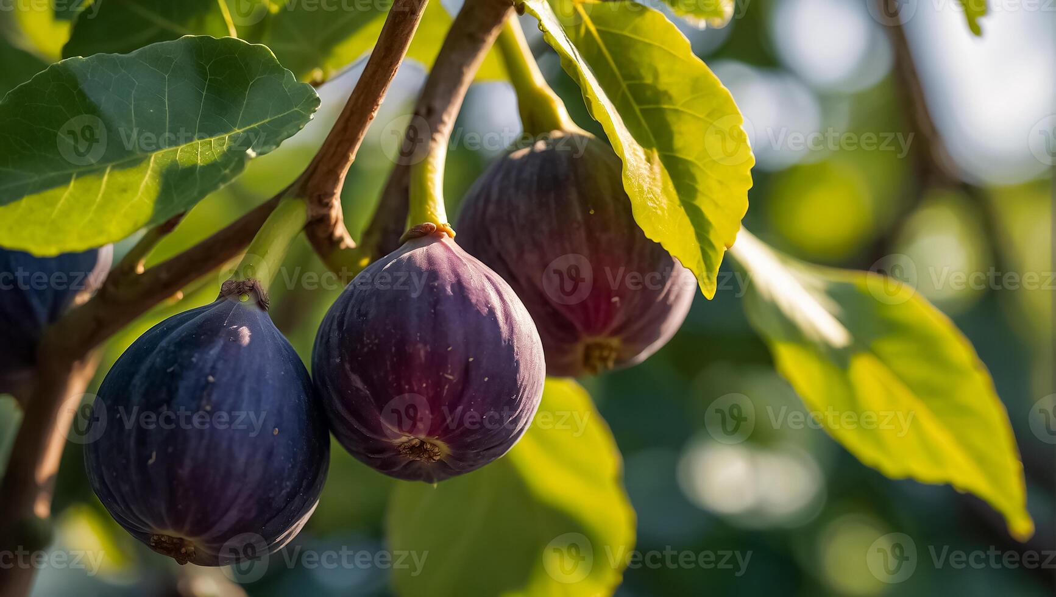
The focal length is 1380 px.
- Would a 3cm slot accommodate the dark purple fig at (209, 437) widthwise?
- no
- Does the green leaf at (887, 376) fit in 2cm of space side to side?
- no
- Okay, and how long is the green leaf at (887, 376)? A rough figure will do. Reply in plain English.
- Lengthwise, the green leaf at (887, 376) comes in at around 10cm.
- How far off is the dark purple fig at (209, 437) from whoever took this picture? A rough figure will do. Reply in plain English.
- From the lens, the dark purple fig at (209, 437) is about 23cm away.
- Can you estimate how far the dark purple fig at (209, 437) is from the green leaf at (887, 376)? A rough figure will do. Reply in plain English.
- The dark purple fig at (209, 437) lies at a distance from the green leaf at (887, 376) of about 19cm.
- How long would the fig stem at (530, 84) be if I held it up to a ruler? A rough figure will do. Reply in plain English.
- Taking its longest dimension, the fig stem at (530, 84) measures about 3cm.
